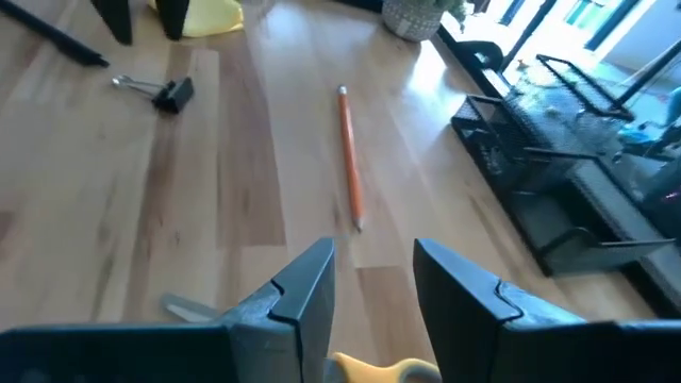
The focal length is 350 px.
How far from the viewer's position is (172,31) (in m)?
0.221

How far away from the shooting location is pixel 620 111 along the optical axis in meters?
0.324

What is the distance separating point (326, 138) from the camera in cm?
31.3

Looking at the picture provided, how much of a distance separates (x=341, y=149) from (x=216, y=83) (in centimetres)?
12.8

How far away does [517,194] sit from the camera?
0.347 meters

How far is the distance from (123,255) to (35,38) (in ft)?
0.720

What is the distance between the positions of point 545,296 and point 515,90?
9.34 inches

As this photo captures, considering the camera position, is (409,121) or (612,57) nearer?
(409,121)

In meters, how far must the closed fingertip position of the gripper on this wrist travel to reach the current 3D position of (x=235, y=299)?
0.118

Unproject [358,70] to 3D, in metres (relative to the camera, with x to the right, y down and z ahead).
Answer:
(0.013, -0.147, 0.418)

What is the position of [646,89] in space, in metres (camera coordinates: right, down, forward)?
(2.685, -0.917, 3.078)

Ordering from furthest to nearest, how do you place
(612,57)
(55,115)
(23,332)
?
(612,57) → (55,115) → (23,332)

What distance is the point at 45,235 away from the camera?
0.592ft

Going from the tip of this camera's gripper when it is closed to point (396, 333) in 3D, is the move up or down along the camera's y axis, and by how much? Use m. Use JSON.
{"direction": "down", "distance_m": 0.068}

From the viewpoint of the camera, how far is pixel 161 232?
8.00 inches

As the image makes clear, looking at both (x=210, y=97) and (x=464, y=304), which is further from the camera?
(x=210, y=97)

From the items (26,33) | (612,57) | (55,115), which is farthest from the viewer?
(612,57)

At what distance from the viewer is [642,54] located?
154.75 inches

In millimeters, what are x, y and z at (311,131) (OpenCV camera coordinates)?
(-33, -55, 313)

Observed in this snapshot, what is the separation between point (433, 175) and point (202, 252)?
0.217m

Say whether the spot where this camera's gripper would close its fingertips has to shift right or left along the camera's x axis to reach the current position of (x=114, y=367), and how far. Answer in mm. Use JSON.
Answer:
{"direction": "left", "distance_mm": 35}

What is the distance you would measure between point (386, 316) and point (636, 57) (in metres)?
5.275

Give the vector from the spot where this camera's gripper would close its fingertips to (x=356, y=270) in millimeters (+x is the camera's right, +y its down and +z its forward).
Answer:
(-4, 34, 122)

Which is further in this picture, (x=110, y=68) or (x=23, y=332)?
(x=110, y=68)

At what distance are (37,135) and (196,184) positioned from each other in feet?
0.333

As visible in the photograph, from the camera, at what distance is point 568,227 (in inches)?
13.52

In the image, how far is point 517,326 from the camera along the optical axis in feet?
0.186
